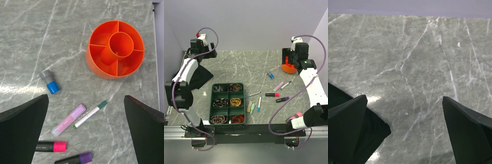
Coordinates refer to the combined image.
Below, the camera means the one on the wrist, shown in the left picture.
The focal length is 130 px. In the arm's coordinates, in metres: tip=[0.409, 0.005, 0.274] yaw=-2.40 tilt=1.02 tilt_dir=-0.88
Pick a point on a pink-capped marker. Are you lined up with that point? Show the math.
Pink-capped marker: at (51, 146)
Going straight down, the gripper lands at: (81, 99)
Error right in the image ≈ -0.080 m
Error up in the image ≈ -0.130 m
Image right, in the arm's axes = (cos(yaw), sin(yaw)) = (cos(-2.40), sin(-2.40)) = (-0.737, -0.675)
Image up, in the arm's axes = (-sin(yaw), cos(yaw)) = (0.675, -0.737)
Move = error right × image right + error up × image up = -0.080 × (-0.737, -0.675) + (-0.130) × (0.675, -0.737) = (-0.029, 0.150) m
Target = tip + move = (0.409, 0.005) + (-0.029, 0.150) = (0.380, 0.155) m
Distance to move = √((-0.029)² + 0.150²) = 0.153 m
Lined up (within 0.02 m)? 0.153 ≥ 0.02, so no
